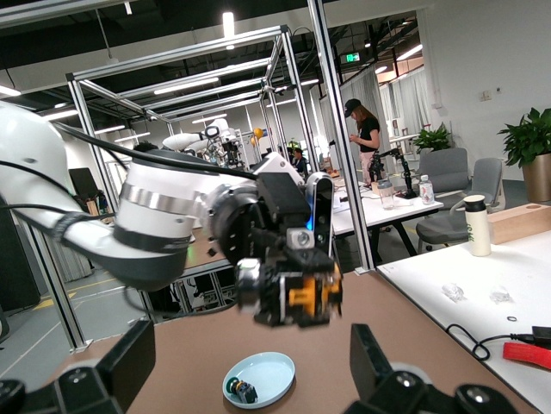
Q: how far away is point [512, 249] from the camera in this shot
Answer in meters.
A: Close to 1.230 meters.
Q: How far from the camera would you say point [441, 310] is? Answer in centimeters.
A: The camera is 96.6 centimeters from point [441, 310].
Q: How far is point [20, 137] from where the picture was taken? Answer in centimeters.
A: Roughly 40.2 centimeters from the viewpoint.
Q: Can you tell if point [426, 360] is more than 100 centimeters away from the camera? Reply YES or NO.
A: NO
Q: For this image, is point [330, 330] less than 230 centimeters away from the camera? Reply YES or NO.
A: YES
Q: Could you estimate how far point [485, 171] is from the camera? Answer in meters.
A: It's about 2.505 meters away.
